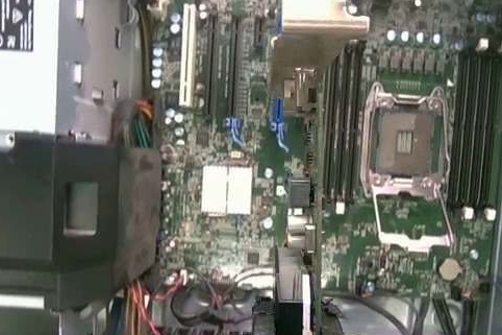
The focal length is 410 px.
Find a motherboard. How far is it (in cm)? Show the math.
Position in the image: (393, 140)
Edges: (155, 121), (501, 121)
Size in the image = 501 - 155 = 346 px
Real size ≈ 31.1 cm
Distance from the camera = focal length * real size / size in the image = 410 * 31.1 / 346 = 36.9 cm
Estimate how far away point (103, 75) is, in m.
0.286
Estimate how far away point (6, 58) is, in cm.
22.1
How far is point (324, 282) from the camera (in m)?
0.381
